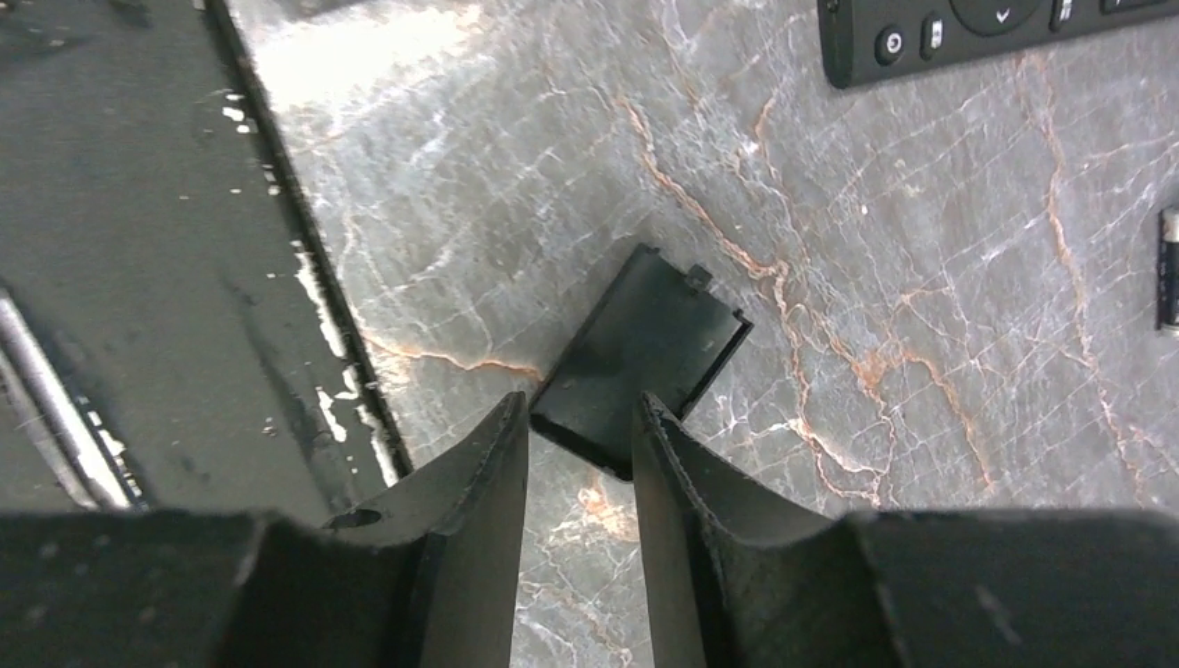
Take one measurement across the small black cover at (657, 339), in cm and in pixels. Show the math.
True size ≈ 6.1 cm
Edge pixels: (578, 453), (705, 271)
Apparent size = √((705 − 578)² + (453 − 271)²) = 222 px
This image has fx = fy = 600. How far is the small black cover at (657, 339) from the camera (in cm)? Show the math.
Distance from the camera = focal length × true size / apparent size = 600 × 6.1 / 222 = 16.5 cm
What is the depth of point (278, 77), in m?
0.131
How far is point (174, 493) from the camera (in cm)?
15.0
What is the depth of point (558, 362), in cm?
16.1
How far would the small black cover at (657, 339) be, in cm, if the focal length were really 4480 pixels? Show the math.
Distance from the camera = focal length × true size / apparent size = 4480 × 6.1 / 222 = 123.1 cm
